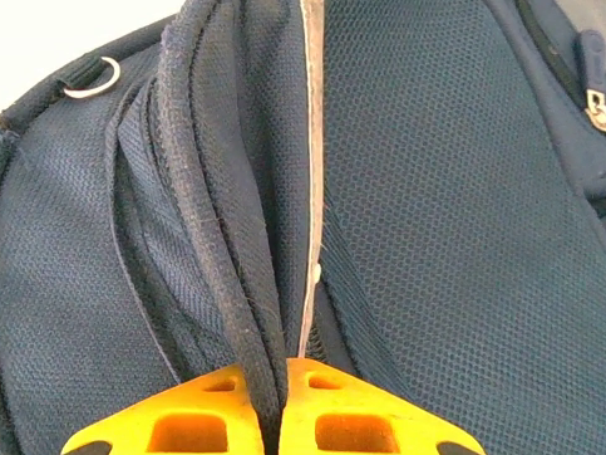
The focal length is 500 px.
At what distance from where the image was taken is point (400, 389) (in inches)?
4.90

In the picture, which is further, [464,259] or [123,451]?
[464,259]

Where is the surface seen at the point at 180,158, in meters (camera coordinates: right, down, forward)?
(-0.019, -0.010, 0.074)

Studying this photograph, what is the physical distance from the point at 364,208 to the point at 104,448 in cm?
8.4

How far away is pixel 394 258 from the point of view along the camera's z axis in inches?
5.06

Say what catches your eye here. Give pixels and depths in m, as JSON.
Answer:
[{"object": "student bag", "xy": [437, 221], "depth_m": 0.134}]

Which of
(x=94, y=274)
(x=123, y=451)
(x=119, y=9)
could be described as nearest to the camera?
(x=123, y=451)

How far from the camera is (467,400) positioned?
129mm

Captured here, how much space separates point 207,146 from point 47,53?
445mm

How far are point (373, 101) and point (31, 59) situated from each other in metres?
0.428

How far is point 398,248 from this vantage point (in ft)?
0.424

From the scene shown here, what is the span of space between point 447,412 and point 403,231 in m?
0.046

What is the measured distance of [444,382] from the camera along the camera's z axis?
0.128 metres

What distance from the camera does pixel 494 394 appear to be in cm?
13.3

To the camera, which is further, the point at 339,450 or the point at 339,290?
the point at 339,290

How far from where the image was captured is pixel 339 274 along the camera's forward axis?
0.123 metres

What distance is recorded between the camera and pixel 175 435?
7.3cm

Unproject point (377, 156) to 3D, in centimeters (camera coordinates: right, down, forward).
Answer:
(1.9, -1.9, 12.9)
